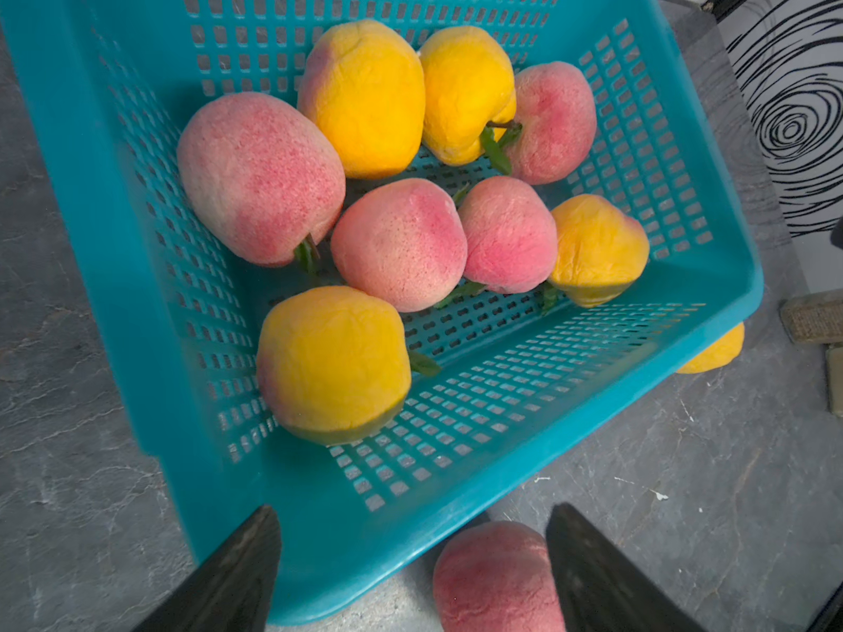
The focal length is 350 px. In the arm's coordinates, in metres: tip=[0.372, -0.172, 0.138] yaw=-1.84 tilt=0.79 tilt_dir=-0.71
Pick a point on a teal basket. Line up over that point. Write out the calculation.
Teal basket: at (659, 159)
Going straight down, the gripper lands at: (359, 482)
Gap right in the picture ≈ 0.223 m
Gap up in the picture ≈ 0.197 m
Picture right, in the arm's axes = (cos(yaw), sin(yaw)) = (cos(-1.84), sin(-1.84)) = (-0.266, -0.964)
Picture up, in the arm's axes = (-sin(yaw), cos(yaw)) = (0.964, -0.266)
Move = gap right * picture right + gap up * picture up = 0.223 * (-0.266, -0.964) + 0.197 * (0.964, -0.266) = (0.131, -0.267) m
Target = tip + move = (0.372, -0.172) + (0.131, -0.267) = (0.503, -0.439) m
Distance to move = sqrt(0.131^2 + (-0.267)^2) = 0.297 m
Already lined up (within 0.02 m)? 0.297 >= 0.02, so no
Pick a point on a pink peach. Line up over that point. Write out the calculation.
Pink peach: at (263, 174)
Going straight down, the gripper lands at: (359, 482)
Gap right in the picture ≈ -0.046 m
Gap up in the picture ≈ 0.116 m
Picture right, in the arm's axes = (cos(yaw), sin(yaw)) = (cos(-1.84), sin(-1.84)) = (-0.266, -0.964)
Picture up, in the arm's axes = (-sin(yaw), cos(yaw)) = (0.964, -0.266)
Move = gap right * picture right + gap up * picture up = -0.046 * (-0.266, -0.964) + 0.116 * (0.964, -0.266) = (0.124, 0.013) m
Target = tip + move = (0.372, -0.172) + (0.124, 0.013) = (0.496, -0.159) m
Distance to move = sqrt(0.124^2 + 0.013^2) = 0.125 m
Already lined up (within 0.02 m)? 0.125 >= 0.02, so no
